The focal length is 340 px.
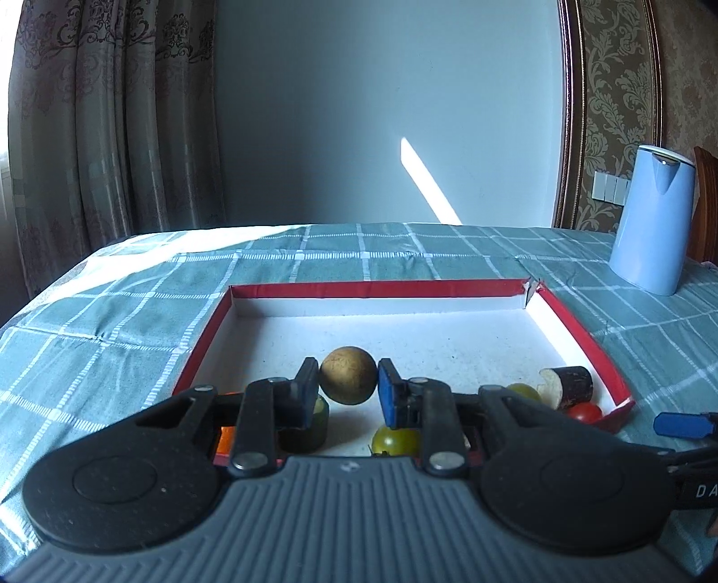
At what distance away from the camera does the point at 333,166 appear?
1.079 meters

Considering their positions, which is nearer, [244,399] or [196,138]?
[244,399]

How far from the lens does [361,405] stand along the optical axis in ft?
0.713

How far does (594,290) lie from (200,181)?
1214 mm

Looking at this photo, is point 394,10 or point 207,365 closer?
point 207,365

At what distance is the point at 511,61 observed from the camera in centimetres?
77.6

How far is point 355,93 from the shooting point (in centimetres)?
95.6

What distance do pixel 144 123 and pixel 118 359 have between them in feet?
2.632

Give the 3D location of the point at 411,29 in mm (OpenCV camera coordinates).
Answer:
(196, -811, 822)

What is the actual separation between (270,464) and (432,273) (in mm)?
376

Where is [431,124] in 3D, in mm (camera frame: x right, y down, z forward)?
(257, -503, 942)

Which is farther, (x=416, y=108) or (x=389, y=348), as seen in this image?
(x=416, y=108)

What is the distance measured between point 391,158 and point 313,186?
0.286 m

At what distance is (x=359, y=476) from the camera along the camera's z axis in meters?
0.056

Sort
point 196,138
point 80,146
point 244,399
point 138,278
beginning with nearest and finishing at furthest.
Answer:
point 244,399
point 138,278
point 80,146
point 196,138

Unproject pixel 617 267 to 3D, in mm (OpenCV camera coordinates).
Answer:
(442, -28, 420)

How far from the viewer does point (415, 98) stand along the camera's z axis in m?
0.920

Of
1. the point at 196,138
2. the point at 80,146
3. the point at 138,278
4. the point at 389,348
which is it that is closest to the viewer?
the point at 389,348

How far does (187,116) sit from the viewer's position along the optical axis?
94.8 centimetres

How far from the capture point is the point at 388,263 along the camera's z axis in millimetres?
436

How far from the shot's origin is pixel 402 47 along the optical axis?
85.6cm

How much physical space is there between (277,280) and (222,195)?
955mm

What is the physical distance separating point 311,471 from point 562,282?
446mm
